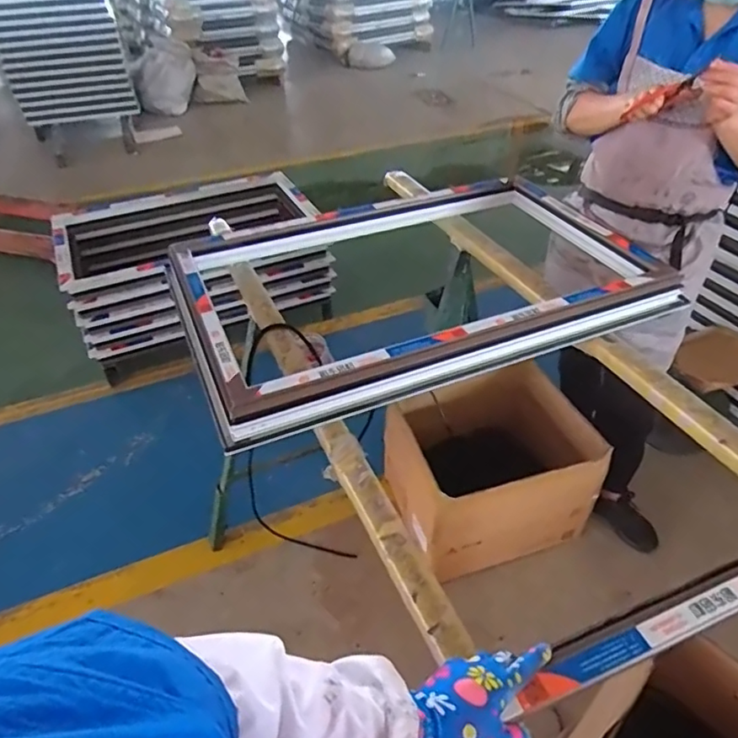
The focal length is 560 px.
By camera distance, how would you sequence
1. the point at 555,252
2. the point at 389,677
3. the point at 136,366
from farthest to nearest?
the point at 136,366 > the point at 555,252 > the point at 389,677

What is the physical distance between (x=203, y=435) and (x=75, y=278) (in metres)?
0.737

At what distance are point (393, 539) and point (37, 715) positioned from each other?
0.606 meters

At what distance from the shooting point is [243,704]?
1.109 feet

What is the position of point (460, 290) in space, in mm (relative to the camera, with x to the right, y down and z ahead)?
(268, -231, 1636)

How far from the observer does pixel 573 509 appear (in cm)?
159.6

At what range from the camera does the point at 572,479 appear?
1483 mm

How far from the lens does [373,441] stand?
1.750 metres

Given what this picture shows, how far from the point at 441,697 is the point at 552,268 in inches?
52.69

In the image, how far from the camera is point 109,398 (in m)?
2.387

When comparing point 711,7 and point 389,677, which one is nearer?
point 389,677

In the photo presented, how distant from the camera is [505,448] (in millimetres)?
1618

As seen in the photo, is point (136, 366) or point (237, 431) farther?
point (136, 366)

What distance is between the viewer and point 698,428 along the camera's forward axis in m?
0.948

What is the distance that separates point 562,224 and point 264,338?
33.07 inches

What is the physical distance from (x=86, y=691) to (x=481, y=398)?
1.546 meters

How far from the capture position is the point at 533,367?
165.3cm

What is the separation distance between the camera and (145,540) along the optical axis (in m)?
2.121

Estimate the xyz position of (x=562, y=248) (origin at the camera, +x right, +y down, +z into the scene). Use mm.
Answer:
(537, -336, 1549)

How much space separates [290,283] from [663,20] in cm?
160.7

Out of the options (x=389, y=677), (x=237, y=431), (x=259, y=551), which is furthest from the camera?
(x=259, y=551)

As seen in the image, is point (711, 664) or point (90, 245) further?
point (90, 245)

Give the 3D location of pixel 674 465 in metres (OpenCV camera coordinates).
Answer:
(0.949, 0.300, 1.729)
